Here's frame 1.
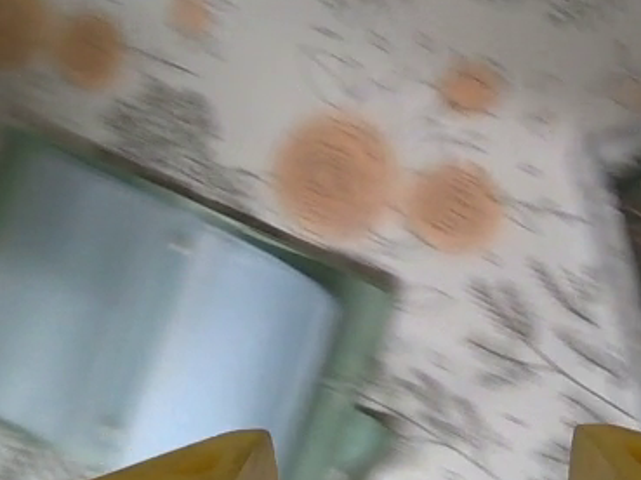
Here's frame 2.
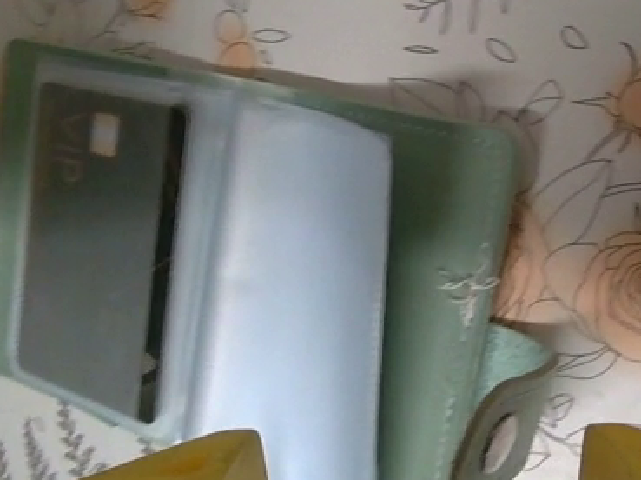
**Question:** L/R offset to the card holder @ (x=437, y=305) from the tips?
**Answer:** right by 0.4 cm

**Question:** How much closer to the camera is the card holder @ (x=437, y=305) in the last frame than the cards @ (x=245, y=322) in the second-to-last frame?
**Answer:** 8.4 cm

